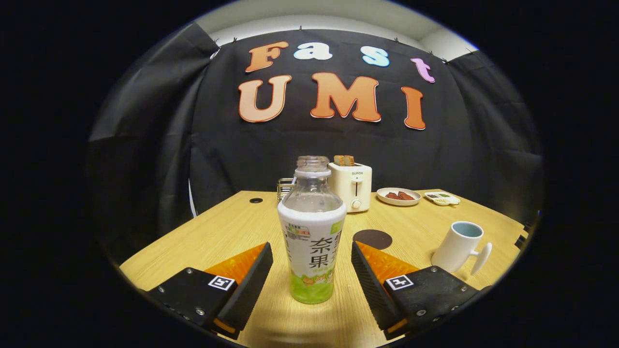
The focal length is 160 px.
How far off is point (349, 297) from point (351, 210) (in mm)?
306

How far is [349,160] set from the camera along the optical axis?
1.559 ft

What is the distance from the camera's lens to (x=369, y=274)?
87 millimetres

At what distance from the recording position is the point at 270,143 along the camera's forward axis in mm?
707

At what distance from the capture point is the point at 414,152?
2.342 ft

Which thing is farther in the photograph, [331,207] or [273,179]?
[273,179]

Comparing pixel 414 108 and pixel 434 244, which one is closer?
pixel 434 244

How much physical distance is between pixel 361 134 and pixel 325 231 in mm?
683

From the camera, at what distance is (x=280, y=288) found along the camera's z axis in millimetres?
179

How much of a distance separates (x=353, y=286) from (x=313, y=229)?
168 millimetres

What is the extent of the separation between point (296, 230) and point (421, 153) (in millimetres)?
880

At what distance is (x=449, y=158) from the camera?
724 millimetres

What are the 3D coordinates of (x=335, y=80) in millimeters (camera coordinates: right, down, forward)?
(105, -569, 632)

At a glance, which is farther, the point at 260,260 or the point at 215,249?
the point at 215,249

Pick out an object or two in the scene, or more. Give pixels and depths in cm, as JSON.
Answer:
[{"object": "wooden table", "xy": [203, 232], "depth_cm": 31.0}]

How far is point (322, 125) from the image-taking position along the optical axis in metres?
0.682

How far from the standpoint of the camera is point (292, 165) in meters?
0.729

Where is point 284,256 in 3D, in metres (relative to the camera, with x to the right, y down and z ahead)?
(-0.056, 0.163, 0.261)
